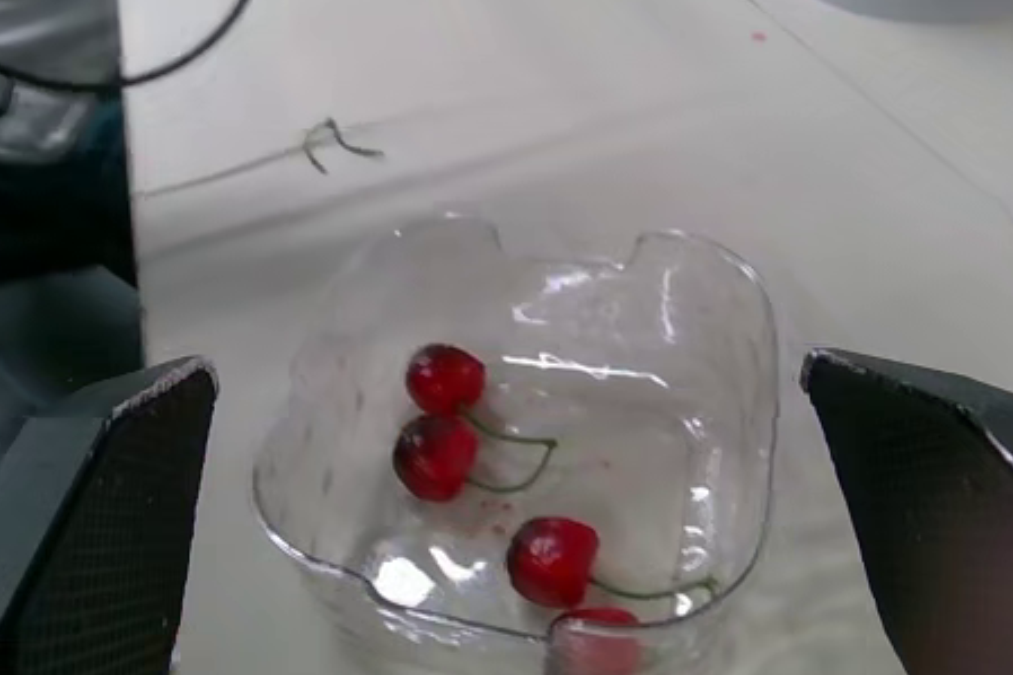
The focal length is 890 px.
Ignore everything else; how wide is the red cherry at pixel (436,450)?

3.0 centimeters.

